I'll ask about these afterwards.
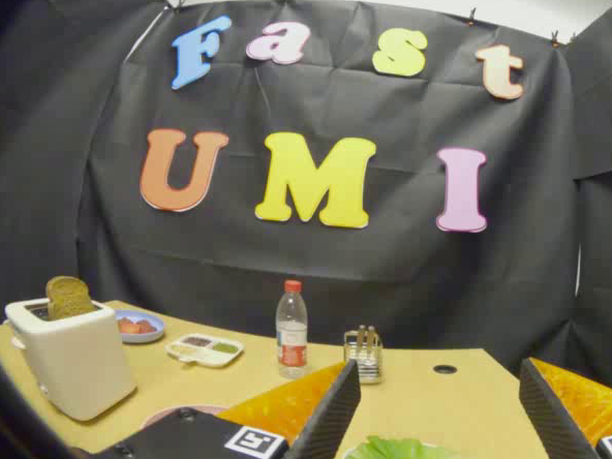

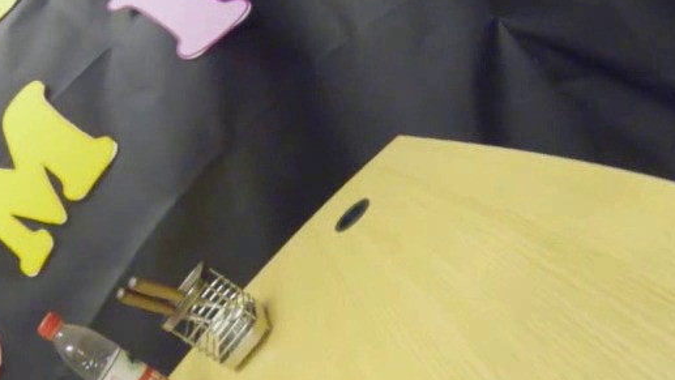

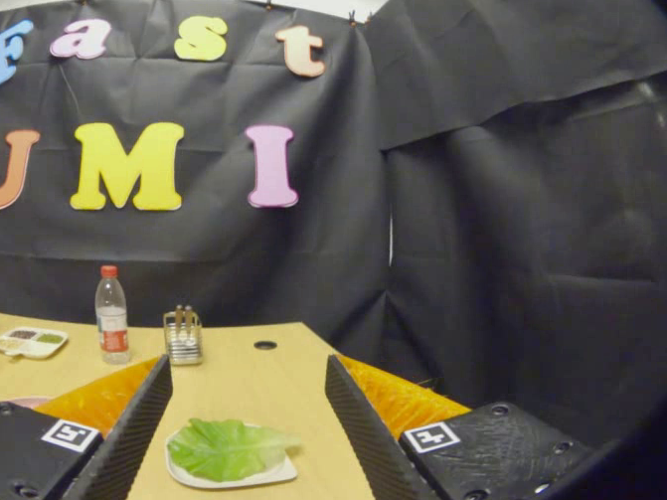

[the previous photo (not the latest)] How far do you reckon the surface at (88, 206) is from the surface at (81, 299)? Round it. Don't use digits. twenty-two centimetres
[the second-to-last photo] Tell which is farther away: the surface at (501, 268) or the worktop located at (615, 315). the surface at (501, 268)
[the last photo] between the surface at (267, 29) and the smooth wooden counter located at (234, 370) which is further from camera the surface at (267, 29)
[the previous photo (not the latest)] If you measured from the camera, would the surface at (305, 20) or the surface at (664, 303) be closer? the surface at (664, 303)
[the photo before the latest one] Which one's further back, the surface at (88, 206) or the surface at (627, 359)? the surface at (88, 206)
